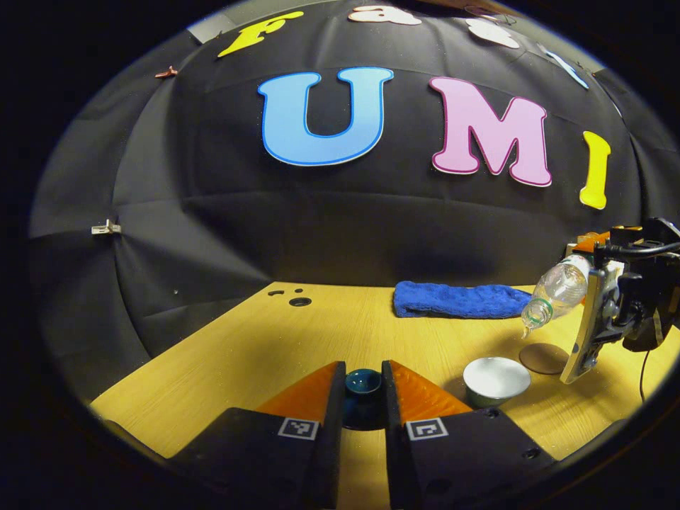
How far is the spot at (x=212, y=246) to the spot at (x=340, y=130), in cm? approx. 49.8 cm
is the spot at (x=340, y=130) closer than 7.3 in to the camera no
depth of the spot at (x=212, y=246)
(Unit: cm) approx. 60.7 cm
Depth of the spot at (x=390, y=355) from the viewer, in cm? approx. 32.0 cm
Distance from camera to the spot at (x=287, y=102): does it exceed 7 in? yes
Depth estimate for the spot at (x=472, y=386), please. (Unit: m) approx. 0.169 m
